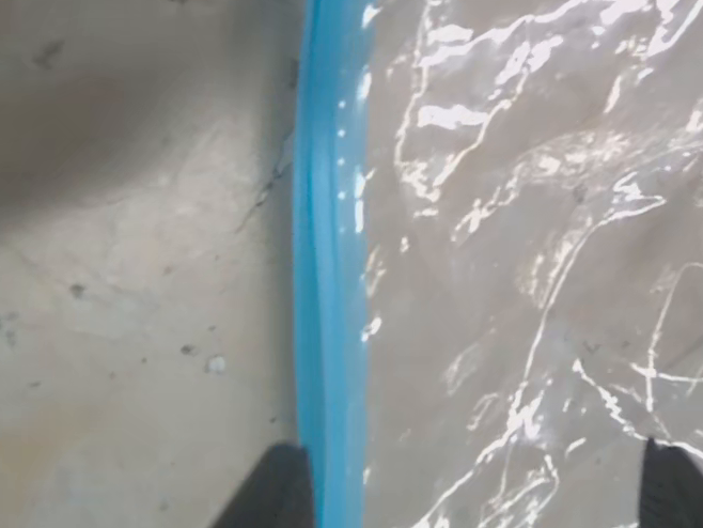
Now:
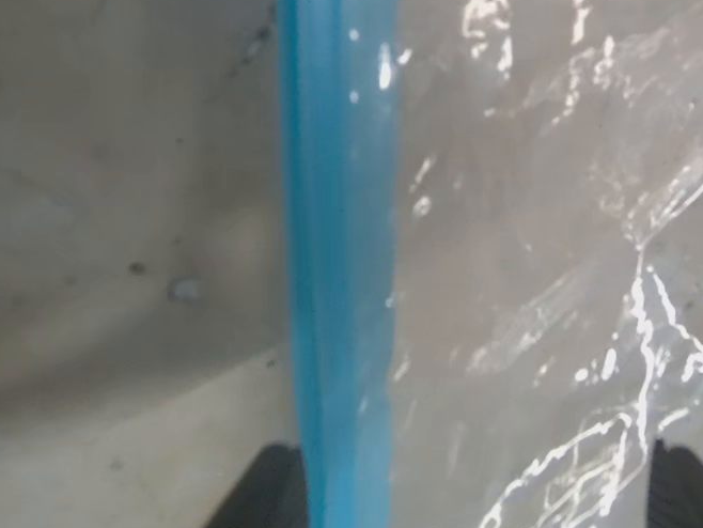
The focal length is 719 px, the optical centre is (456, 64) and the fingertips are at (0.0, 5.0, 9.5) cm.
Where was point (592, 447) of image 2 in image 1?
[516, 472]
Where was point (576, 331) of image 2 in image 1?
[493, 379]
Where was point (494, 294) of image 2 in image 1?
[432, 354]
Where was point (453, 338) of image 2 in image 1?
[404, 388]
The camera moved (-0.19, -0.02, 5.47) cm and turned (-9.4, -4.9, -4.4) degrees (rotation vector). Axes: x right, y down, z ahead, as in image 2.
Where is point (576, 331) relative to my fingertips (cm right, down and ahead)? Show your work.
In image 1: (493, 379)
Lens distortion: small, but non-square pixels can throw off triangulation
Depth by eye ~ 13.3 cm
Right of the camera ~ 2.2 cm
Down from the camera ~ 4.6 cm
Offset = (right, down, depth) - fingertips = (2.2, 4.6, 13.3) - (0.0, 5.0, 9.5) = (2.2, -0.4, 3.8) cm
Is that point where the fingertips would close? no
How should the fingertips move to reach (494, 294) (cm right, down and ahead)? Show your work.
In image 1: (432, 354)
Lens distortion: small, but non-square pixels can throw off triangulation
Depth by eye ~ 11.9 cm
Right of the camera ~ 0.6 cm
Down from the camera ~ 3.5 cm
Offset = (right, down, depth) - fingertips = (0.6, 3.5, 11.9) - (0.0, 5.0, 9.5) = (0.6, -1.5, 2.4) cm
Is that point where the fingertips would close? no
